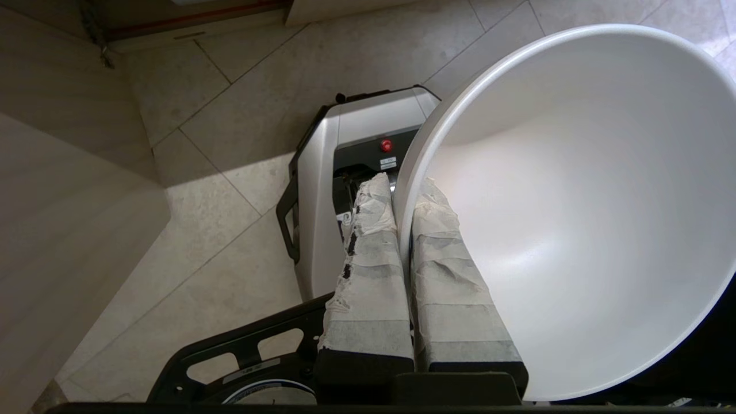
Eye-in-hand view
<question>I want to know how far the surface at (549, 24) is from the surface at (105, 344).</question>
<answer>About 1700 mm</answer>
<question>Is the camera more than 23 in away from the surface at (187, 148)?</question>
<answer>Yes</answer>
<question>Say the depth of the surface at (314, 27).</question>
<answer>About 1020 mm</answer>
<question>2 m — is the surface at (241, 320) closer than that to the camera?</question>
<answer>Yes</answer>
